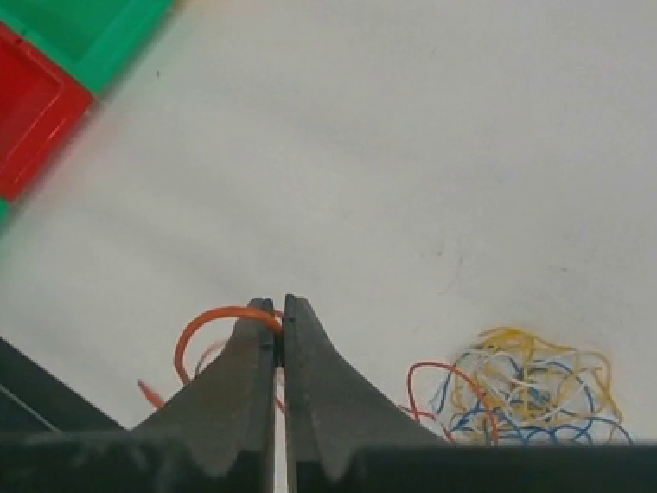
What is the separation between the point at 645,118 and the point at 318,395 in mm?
494

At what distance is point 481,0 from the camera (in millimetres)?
562

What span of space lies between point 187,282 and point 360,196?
15.5 cm

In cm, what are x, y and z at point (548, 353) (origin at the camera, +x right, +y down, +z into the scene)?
(15.0, 7.3, 47.2)

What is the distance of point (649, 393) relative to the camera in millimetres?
454

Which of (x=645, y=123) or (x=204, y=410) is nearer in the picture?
(x=204, y=410)

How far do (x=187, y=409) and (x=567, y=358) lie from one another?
1.399ft

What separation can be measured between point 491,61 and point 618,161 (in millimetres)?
125

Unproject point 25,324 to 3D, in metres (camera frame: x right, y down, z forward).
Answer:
(-0.259, 0.067, 0.562)

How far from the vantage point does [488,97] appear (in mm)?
535

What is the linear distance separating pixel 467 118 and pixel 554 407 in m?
0.223

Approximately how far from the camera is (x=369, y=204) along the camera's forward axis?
20.76 inches

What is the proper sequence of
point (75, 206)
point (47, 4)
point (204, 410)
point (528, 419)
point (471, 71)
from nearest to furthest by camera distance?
point (204, 410)
point (528, 419)
point (471, 71)
point (75, 206)
point (47, 4)

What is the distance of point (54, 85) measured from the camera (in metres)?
0.590

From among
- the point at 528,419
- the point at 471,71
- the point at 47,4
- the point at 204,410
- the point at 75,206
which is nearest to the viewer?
the point at 204,410

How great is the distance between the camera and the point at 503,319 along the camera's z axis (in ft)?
1.587

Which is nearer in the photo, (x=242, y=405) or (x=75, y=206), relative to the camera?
(x=242, y=405)

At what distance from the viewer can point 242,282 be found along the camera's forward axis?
0.530m

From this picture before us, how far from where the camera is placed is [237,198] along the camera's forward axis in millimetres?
551

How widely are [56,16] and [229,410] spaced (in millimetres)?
667

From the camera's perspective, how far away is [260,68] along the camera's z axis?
0.582 meters

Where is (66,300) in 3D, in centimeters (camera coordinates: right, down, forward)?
(-22.2, 4.6, 55.9)

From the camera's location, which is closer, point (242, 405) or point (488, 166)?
point (242, 405)
